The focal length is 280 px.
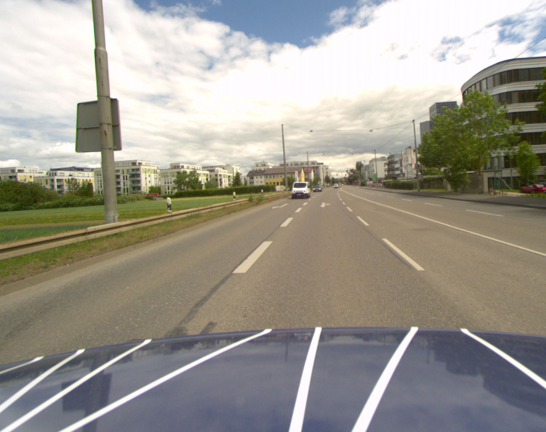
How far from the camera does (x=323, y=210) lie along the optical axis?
58.3 feet

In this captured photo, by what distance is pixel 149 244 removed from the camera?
879cm

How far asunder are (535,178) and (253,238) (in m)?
50.6

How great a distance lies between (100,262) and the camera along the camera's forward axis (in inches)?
279

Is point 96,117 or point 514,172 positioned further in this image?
point 514,172

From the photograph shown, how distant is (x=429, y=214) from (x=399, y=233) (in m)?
5.58

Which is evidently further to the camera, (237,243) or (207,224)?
(207,224)

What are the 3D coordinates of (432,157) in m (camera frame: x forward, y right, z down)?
(26.82, 16.70, -5.99)

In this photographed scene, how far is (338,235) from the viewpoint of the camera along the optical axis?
9.28 metres

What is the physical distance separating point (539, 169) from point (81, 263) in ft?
156

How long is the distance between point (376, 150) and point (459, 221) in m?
64.6

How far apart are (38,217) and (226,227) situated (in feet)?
173

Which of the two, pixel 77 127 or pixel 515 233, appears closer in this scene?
pixel 515 233

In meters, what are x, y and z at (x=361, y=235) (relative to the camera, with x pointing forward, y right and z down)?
(9.01, 2.95, 0.64)

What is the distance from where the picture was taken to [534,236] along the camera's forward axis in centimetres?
718

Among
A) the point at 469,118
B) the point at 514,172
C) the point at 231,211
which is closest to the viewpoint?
the point at 231,211

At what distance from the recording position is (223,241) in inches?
370

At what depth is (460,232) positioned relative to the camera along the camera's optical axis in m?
8.30

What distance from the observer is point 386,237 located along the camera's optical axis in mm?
8508

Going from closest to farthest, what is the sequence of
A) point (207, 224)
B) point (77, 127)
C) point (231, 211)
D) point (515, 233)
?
point (515, 233) < point (77, 127) < point (207, 224) < point (231, 211)

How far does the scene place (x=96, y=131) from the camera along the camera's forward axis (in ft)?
29.7

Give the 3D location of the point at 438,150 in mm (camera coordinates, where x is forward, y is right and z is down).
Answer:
(25791, 16769, -6496)

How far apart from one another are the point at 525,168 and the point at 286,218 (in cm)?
3803
